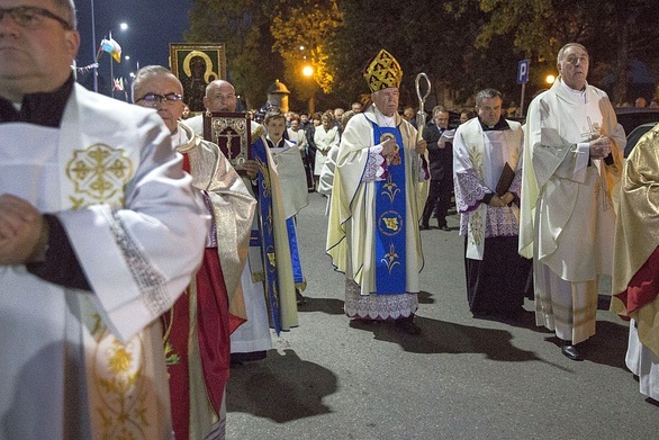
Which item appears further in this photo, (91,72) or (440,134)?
(91,72)

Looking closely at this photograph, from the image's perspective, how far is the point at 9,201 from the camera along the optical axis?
1578mm

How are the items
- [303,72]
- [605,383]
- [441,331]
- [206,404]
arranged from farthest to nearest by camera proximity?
[303,72] > [441,331] > [605,383] > [206,404]

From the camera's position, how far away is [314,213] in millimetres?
14077

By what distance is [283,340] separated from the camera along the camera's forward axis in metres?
6.08

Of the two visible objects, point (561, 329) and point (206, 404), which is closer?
point (206, 404)

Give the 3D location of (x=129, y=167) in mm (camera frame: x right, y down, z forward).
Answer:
(-547, -146, 1873)

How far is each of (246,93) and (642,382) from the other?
1916 inches

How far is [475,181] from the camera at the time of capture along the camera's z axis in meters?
6.67

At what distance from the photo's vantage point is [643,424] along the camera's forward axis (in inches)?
163

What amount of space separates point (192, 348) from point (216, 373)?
0.19m

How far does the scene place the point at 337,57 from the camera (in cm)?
3400

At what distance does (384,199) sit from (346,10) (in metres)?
26.3

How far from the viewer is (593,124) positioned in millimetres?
5566

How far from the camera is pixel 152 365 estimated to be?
6.74 ft

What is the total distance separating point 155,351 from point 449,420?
2.66 m

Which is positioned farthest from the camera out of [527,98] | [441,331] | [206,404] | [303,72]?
[303,72]

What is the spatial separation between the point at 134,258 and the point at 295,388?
3391 mm

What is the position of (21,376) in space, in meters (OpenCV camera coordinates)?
(-0.80, 0.41, 1.80)

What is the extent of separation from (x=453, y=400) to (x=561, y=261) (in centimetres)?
171

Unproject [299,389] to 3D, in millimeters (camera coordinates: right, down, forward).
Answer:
(-212, 1222, 4883)

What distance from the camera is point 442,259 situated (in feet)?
30.9

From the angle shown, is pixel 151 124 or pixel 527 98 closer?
pixel 151 124
